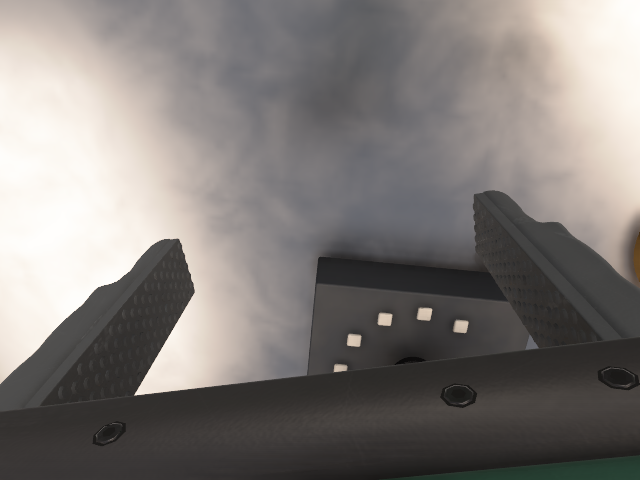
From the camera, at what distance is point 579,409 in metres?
0.06

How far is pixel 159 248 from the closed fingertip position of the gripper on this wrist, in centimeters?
6.2

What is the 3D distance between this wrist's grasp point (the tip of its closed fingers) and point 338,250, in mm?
204

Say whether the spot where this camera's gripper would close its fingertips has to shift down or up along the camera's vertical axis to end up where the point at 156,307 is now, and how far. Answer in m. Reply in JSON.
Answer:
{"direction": "down", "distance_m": 0.020}

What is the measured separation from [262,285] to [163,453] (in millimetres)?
340

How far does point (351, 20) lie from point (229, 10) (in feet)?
0.27

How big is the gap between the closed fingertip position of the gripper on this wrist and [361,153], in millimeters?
189

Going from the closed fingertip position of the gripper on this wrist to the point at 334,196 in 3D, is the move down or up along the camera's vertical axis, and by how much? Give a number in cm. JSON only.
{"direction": "up", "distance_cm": 3.5}

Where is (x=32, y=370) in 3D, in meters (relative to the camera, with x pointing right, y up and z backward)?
(-0.066, -0.030, -0.112)

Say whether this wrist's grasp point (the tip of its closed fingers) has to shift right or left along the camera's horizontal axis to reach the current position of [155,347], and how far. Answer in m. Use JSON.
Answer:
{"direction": "left", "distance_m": 0.055}

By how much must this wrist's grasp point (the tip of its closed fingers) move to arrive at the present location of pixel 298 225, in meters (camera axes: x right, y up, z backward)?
(-0.020, 0.013, -0.198)

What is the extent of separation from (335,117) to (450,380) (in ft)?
0.99

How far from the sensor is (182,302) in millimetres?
180

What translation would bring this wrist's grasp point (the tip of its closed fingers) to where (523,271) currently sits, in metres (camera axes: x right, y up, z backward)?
(0.052, -0.006, 0.056)

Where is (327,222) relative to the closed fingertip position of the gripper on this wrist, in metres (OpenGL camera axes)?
(0.003, 0.016, -0.196)

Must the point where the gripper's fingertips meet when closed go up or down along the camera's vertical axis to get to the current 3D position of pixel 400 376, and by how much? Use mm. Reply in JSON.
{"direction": "down", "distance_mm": 18}

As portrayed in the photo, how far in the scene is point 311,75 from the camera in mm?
342

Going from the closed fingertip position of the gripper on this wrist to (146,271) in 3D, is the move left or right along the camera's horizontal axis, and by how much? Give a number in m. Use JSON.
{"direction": "left", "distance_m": 0.060}

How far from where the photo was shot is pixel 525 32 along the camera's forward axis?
0.33 meters

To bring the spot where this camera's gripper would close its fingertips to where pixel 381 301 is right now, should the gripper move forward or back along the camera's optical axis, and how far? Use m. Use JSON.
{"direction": "forward", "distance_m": 0.163}
